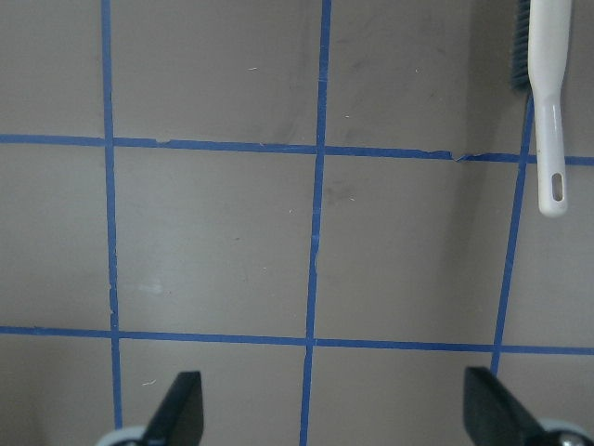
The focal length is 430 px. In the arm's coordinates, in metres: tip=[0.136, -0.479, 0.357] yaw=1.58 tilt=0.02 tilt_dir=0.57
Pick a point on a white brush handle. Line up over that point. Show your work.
White brush handle: pixel (549, 14)
Going straight down, the gripper lands at: (308, 237)
Gap right in the picture ≈ 0.240 m
Gap up in the picture ≈ 0.227 m
Picture right, in the arm's axes = (cos(yaw), sin(yaw)) = (cos(1.58), sin(1.58)) = (-0.009, 1.000)
Picture up, in the arm's axes = (-sin(yaw), cos(yaw)) = (-1.000, -0.009)
Move = gap right · picture right + gap up · picture up = 0.240 · (-0.009, 1.000) + 0.227 · (-1.000, -0.009) = (-0.229, 0.238) m
New position = tip + move = (0.136, -0.479) + (-0.229, 0.238) = (-0.093, -0.241) m
Length of the move = √((-0.229)² + 0.238²) = 0.330 m
Lined up before moving (within 0.02 m)? 0.330 ≥ 0.02, so no
